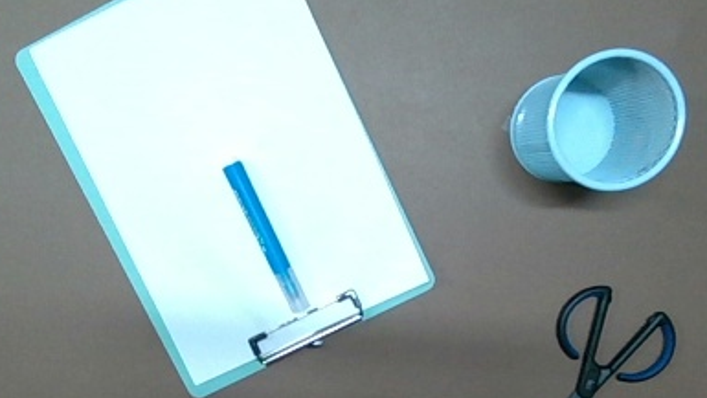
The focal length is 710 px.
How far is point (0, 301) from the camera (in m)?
0.583
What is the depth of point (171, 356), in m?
0.587
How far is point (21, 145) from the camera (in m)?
0.563
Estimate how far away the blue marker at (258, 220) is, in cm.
55.8
